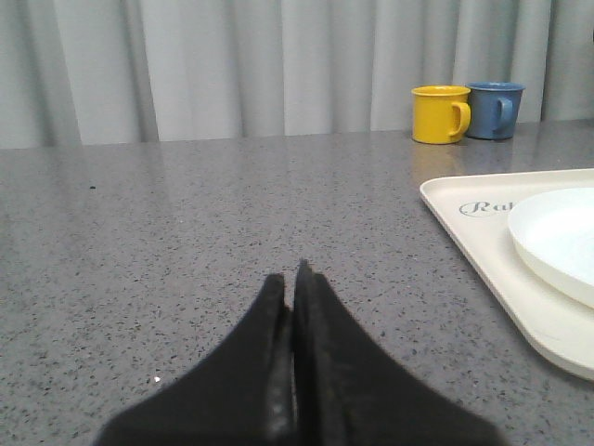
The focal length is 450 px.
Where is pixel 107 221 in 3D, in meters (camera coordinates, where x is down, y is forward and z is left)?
(0.018, 0.429, 0.179)

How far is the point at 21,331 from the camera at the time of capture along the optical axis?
0.273 m

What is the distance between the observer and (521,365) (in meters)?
0.224

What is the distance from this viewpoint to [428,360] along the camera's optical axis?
232mm

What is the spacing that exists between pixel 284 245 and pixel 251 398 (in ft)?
0.968

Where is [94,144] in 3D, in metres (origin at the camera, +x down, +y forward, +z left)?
(-0.091, 0.722, 0.321)

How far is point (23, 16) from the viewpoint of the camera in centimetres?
66.7

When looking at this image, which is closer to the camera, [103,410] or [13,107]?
[103,410]

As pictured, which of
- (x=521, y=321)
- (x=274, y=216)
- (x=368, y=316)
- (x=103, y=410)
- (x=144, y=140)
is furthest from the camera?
(x=144, y=140)

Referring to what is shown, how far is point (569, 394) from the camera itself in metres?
0.205

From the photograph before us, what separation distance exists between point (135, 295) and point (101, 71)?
19.38 inches

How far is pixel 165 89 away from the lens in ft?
2.270

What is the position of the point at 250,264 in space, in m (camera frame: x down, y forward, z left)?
(0.046, 0.335, 0.035)

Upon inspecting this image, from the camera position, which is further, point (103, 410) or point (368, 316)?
point (368, 316)

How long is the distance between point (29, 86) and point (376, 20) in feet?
1.741

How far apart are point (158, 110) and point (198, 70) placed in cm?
8.9

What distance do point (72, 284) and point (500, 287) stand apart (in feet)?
0.939

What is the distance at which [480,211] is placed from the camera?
0.398m

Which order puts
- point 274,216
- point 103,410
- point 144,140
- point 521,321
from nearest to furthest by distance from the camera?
point 103,410 < point 521,321 < point 274,216 < point 144,140

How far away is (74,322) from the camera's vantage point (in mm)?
278

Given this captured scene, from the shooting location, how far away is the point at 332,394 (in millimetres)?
68

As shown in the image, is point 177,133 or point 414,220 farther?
point 177,133

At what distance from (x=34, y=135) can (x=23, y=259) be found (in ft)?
1.394
